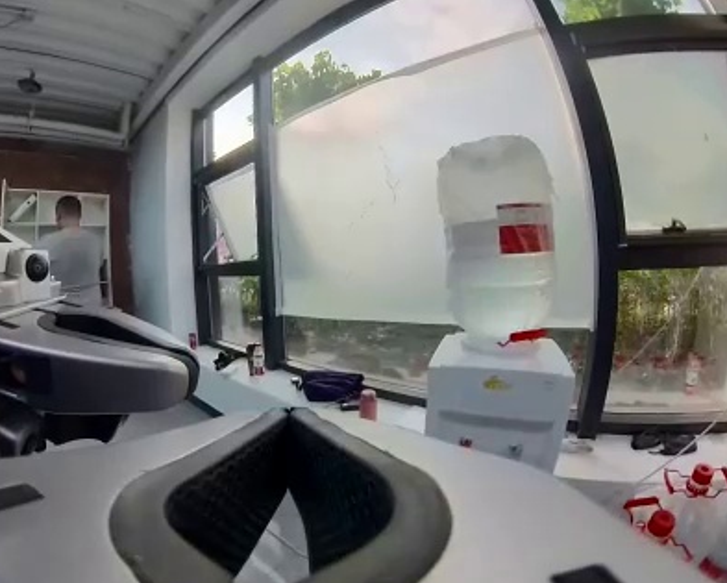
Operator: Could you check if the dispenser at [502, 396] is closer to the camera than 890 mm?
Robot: yes
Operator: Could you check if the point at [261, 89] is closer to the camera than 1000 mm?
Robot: no
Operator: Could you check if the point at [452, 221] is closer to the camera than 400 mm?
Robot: no
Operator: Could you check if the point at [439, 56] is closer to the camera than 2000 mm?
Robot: yes
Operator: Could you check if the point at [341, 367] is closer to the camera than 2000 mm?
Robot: yes
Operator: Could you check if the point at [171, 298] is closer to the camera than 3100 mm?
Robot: yes
